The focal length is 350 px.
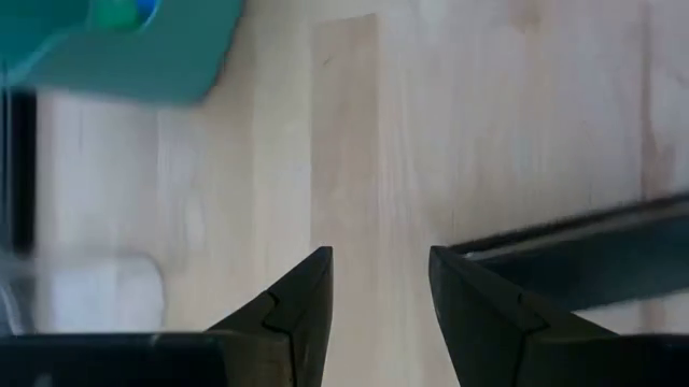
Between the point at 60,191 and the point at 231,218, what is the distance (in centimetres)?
20.3

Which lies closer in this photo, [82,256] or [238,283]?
[238,283]

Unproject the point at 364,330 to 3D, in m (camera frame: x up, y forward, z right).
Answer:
(-0.088, 0.228, 0.011)

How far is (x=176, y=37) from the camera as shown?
0.23 meters

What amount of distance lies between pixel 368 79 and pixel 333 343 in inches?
7.04

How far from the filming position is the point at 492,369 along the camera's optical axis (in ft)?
0.23

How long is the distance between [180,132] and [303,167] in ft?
0.38

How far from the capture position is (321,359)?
0.09m

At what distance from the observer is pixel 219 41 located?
0.832 feet

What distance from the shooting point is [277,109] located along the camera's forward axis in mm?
253

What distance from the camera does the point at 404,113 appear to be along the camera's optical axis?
0.22 m

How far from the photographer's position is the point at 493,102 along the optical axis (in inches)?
7.96

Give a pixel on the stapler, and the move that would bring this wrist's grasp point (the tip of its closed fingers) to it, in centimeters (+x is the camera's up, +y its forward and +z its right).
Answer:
(571, 253), offset (-0.4, 3.3, 8.2)

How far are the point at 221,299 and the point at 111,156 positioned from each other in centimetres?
16.9

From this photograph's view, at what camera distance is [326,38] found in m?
0.24

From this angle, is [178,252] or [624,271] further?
[178,252]

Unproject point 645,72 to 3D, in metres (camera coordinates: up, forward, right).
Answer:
(0.064, 0.177, 0.153)

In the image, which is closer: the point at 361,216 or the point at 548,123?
the point at 548,123
